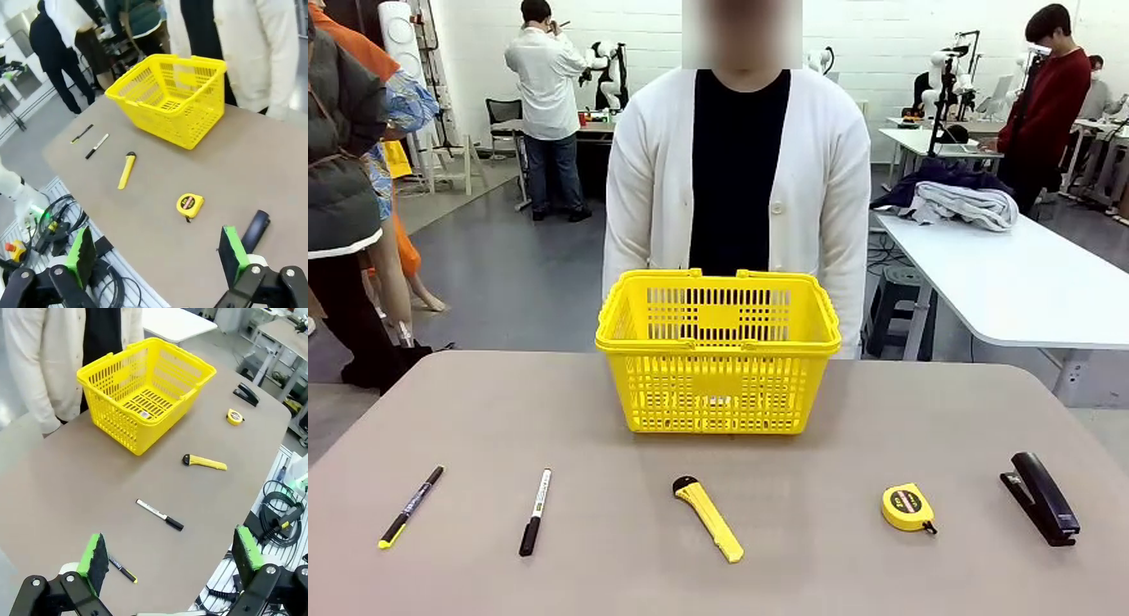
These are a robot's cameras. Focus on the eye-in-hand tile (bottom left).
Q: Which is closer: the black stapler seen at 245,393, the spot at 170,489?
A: spot at 170,489
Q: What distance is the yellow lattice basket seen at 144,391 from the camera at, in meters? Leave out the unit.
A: 0.825
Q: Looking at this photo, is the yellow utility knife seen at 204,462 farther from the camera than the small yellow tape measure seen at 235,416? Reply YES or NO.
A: NO
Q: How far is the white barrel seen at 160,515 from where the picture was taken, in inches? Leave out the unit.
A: 22.6
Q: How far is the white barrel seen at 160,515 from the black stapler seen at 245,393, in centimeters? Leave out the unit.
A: 66.8
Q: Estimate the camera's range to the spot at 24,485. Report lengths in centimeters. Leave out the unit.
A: 55.2
